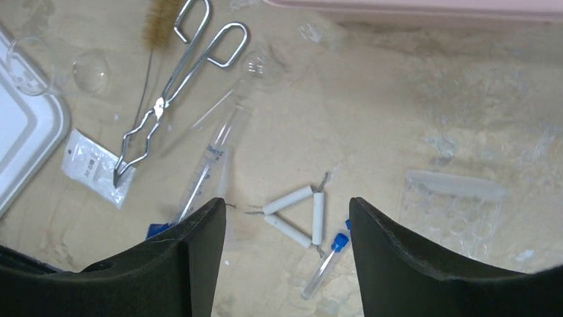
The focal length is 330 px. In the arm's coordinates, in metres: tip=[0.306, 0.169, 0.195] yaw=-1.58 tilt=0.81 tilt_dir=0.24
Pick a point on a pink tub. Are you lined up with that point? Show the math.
Pink tub: pixel (473, 3)
Going straight down, the gripper lands at: (336, 162)
Error right in the image ≈ 0.081 m
Error up in the image ≈ 0.093 m
Image right, in the arm's axes = (cos(yaw), sin(yaw)) = (cos(-1.58), sin(-1.58)) = (-0.009, -1.000)
Image up, in the arm's axes = (-sin(yaw), cos(yaw)) = (1.000, -0.009)
Move = error right * image right + error up * image up = 0.081 * (-0.009, -1.000) + 0.093 * (1.000, -0.009) = (0.092, -0.082) m
Goal = tip + move = (0.306, 0.169) + (0.092, -0.082) = (0.398, 0.087) m
Distance to move = sqrt(0.092^2 + (-0.082)^2) = 0.123 m
Lined up (within 0.02 m)? 0.123 >= 0.02, so no
